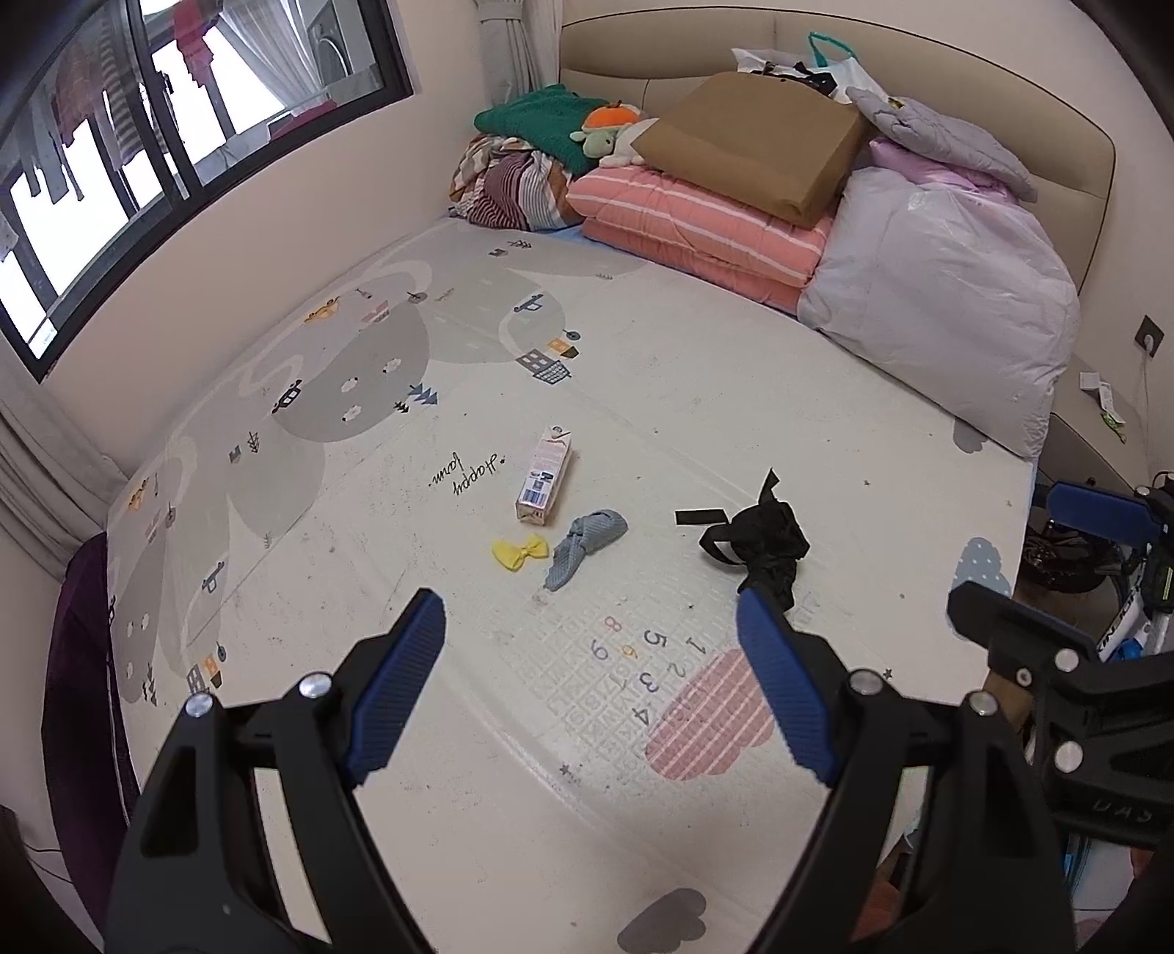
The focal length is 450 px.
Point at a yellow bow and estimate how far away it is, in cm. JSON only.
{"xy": [507, 555], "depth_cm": 53.8}
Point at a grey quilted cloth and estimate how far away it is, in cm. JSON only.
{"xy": [601, 528], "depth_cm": 51.4}
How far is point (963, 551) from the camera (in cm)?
43.8
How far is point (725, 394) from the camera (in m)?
0.641
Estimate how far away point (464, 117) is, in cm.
108.7
